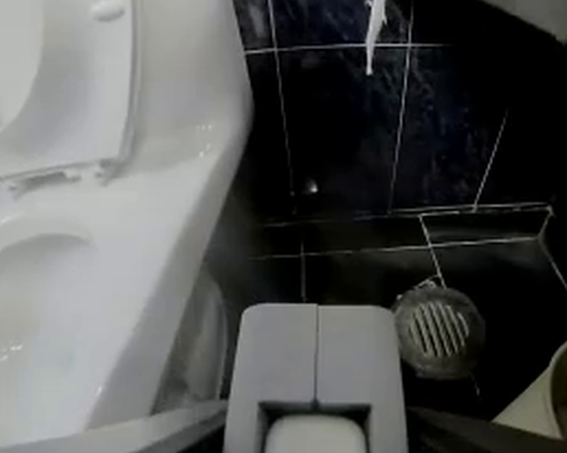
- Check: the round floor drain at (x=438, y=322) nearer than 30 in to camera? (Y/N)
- Y
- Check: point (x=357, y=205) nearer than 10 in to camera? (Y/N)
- N
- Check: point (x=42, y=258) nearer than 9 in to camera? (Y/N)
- N
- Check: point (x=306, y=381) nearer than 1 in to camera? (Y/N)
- N
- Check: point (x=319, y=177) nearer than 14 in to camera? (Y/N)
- N
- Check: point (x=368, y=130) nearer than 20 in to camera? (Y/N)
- N
